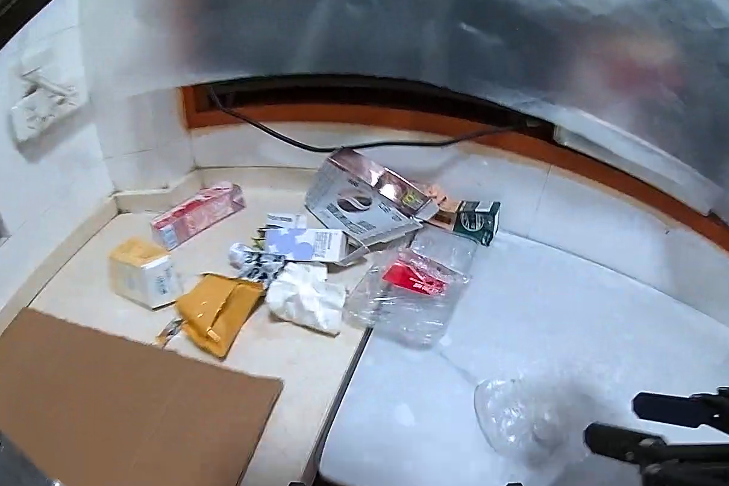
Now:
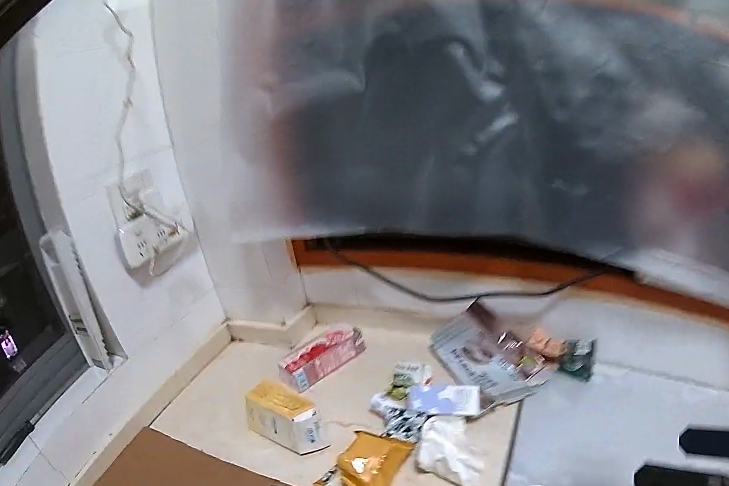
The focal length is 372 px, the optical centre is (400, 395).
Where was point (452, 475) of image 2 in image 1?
[307, 316]
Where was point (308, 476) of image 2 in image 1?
[155, 330]
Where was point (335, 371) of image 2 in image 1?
[208, 228]
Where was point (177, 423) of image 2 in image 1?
[53, 298]
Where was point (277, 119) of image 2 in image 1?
out of view
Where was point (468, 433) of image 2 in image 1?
[335, 282]
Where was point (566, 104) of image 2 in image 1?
out of view
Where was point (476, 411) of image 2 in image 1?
[340, 257]
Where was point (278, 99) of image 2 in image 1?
out of view
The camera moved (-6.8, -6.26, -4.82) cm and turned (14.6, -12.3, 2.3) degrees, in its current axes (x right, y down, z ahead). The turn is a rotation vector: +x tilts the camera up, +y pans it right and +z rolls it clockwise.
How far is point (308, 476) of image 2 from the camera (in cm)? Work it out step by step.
Match in image 1: (155, 330)
Lens distortion: too large to triangulate
Depth ≈ 41.1 cm
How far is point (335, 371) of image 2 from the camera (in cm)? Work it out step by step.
Match in image 1: (208, 228)
Lens distortion: too large to triangulate
Depth ≈ 55.3 cm
